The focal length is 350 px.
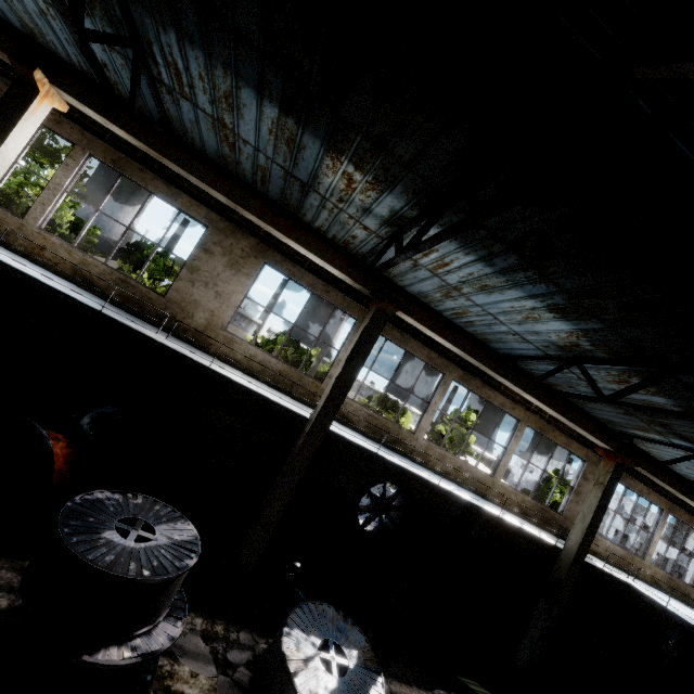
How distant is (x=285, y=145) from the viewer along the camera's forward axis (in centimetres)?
827

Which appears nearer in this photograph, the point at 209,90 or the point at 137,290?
the point at 209,90

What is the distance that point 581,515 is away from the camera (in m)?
11.8

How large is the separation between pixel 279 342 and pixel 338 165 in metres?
19.4

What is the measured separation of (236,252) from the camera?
11211mm

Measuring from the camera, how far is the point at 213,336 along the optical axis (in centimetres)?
1109

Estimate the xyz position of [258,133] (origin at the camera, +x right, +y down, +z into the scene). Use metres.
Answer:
(-2.13, -5.14, 8.38)

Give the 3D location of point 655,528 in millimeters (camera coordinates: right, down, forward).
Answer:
(14906, 8776, 16766)

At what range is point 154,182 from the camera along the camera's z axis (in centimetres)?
1052

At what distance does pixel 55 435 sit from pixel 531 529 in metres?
14.5

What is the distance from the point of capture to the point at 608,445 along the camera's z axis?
11.6 metres

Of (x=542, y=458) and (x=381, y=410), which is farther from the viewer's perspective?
(x=542, y=458)

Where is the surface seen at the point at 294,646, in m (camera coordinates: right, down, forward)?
(-0.89, 5.06, 5.85)

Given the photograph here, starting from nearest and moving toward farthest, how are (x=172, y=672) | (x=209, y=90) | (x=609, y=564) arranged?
(x=172, y=672), (x=209, y=90), (x=609, y=564)

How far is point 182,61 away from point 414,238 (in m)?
6.16

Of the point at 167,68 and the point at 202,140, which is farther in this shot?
the point at 202,140

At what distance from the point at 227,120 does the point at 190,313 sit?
547 centimetres

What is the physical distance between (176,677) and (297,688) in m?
1.95

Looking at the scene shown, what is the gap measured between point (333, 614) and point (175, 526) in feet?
12.0

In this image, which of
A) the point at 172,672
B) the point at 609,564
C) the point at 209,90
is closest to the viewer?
the point at 172,672

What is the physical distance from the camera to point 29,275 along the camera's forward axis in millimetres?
7695

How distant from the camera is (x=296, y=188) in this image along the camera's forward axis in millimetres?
9906

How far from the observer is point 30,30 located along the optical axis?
9.30m
